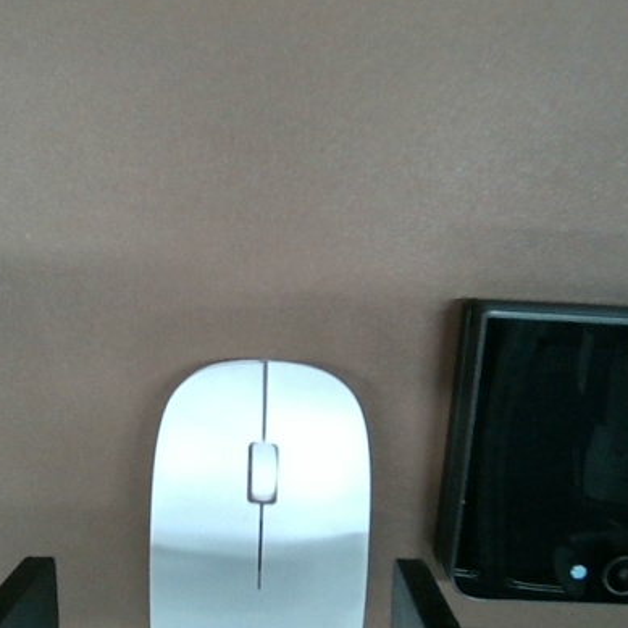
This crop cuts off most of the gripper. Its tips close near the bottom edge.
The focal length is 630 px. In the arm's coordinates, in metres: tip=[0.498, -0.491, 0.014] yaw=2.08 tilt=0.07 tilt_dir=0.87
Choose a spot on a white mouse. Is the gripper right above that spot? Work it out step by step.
White mouse: pixel (260, 565)
Spot straight below the gripper: (224, 600)
Gap right in the picture ≈ 0.010 m
Gap up in the picture ≈ 0.010 m
Picture right, in the arm's axes = (cos(yaw), sin(yaw)) = (cos(2.08), sin(2.08)) = (-0.487, 0.873)
Picture up, in the arm's axes = (-sin(yaw), cos(yaw)) = (-0.873, -0.487)
Move = gap right * picture right + gap up * picture up = 0.010 * (-0.487, 0.873) + 0.010 * (-0.873, -0.487) = (-0.014, 0.004) m
New position = tip + move = (0.498, -0.491) + (-0.014, 0.004) = (0.484, -0.487) m
Length of the move = sqrt((-0.014)^2 + 0.004^2) = 0.015 m
Lined up (within 0.02 m)? 0.015 < 0.02, so yes
